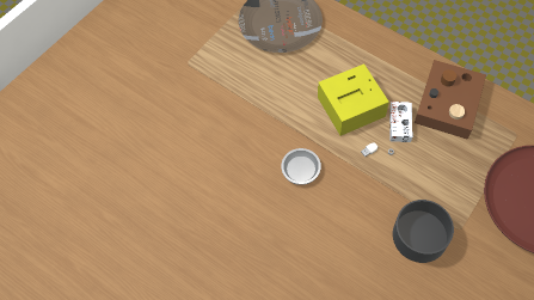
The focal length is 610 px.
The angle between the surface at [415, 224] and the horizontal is 0°.
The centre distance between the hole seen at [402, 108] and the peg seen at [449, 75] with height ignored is 10 cm.
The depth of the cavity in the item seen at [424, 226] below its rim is 4 cm.
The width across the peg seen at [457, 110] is 3 cm.
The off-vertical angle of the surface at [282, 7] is 90°.
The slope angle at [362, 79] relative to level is 0°.
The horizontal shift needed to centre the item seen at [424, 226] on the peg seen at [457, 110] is 23 cm.
